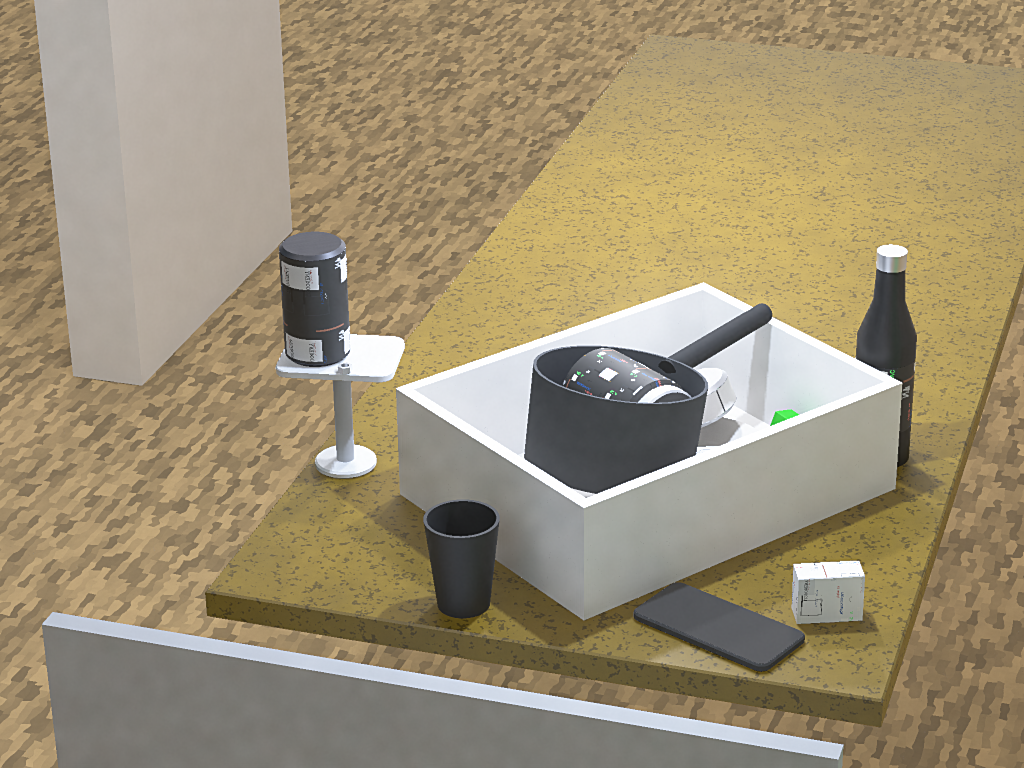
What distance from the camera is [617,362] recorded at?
7.993ft

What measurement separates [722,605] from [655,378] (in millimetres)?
229

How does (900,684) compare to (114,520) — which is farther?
(114,520)

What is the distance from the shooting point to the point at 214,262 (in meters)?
5.04

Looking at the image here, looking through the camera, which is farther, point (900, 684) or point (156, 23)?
point (156, 23)

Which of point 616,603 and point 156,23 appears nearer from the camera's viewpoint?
point 616,603

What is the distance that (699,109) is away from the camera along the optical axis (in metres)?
3.49

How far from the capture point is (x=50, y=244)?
5385 mm

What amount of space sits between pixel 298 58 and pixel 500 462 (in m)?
4.17

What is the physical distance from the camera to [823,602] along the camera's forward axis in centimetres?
230.9

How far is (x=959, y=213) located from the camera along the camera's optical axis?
316.0 cm

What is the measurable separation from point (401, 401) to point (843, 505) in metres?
0.45

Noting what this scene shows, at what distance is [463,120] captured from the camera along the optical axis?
6.00 meters

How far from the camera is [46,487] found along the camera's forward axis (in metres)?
4.44

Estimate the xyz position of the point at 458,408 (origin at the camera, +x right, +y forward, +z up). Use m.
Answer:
(-0.054, 2.534, -0.025)

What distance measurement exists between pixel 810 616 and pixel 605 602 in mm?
189

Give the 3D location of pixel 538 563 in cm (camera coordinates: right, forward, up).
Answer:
(2.5, 236.6, -16.9)

